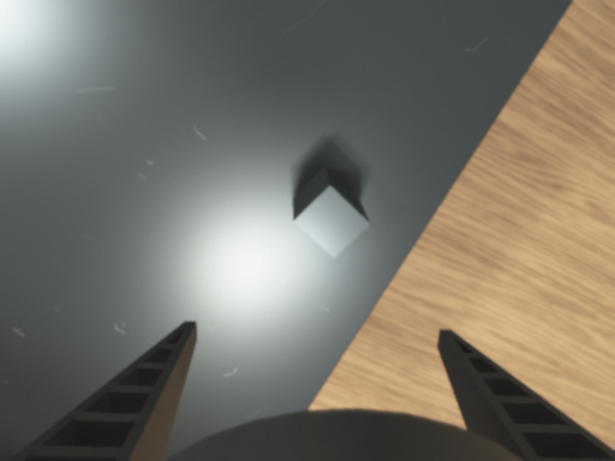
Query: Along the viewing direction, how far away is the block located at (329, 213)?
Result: 367 mm
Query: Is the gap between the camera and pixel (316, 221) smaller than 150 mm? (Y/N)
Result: N
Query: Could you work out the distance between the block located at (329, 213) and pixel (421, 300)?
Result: 952 mm
